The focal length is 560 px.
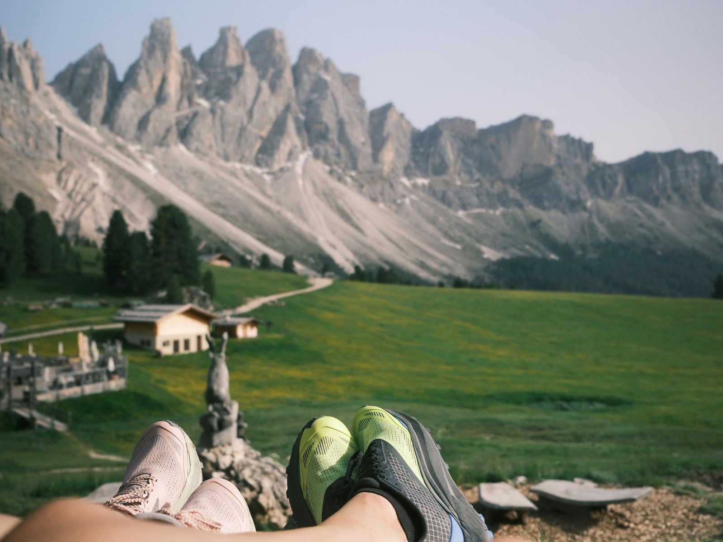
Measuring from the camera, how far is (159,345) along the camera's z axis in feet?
127

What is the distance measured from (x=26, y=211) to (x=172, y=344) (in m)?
36.6

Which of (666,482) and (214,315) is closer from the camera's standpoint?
(666,482)

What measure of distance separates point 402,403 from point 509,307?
130 feet

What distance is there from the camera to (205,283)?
2121 inches

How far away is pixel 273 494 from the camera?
911 centimetres

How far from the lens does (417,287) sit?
7485cm

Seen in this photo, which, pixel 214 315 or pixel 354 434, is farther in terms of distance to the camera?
pixel 214 315

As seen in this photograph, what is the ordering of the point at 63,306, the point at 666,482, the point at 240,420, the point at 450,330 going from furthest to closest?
the point at 450,330, the point at 63,306, the point at 240,420, the point at 666,482

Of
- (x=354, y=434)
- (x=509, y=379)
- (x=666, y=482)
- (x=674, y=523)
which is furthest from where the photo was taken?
(x=509, y=379)

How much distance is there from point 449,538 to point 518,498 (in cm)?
553

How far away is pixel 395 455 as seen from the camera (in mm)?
2730

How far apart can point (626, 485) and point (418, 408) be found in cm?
1860

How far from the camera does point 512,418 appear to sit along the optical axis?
23415 millimetres

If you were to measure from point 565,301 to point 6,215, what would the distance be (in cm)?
6343

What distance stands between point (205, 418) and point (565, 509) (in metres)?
7.31

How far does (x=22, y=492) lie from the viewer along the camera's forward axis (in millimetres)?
10591

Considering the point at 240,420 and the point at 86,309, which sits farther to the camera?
the point at 86,309

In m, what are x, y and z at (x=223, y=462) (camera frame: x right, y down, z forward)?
(-2.45, 3.39, 9.93)

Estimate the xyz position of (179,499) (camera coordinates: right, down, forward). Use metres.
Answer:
(-0.84, 1.06, 2.59)

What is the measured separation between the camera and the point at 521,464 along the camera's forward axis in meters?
11.5

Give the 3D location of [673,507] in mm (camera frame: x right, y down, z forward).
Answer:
(3875, 2941, 6928)

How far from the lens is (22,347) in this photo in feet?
118
